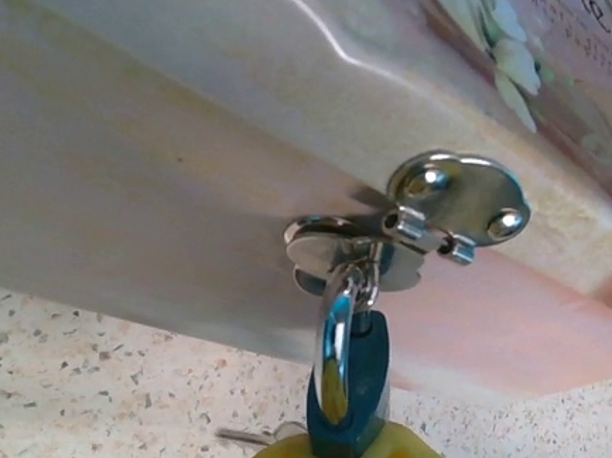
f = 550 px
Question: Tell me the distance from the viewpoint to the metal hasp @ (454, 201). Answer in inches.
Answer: 2.6

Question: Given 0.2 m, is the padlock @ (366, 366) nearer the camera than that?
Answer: yes

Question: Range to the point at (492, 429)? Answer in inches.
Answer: 10.9

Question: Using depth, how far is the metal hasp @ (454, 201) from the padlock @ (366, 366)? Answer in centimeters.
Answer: 2.9

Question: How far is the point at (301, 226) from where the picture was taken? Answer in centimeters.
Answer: 8.0

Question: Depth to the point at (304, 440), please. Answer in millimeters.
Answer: 85

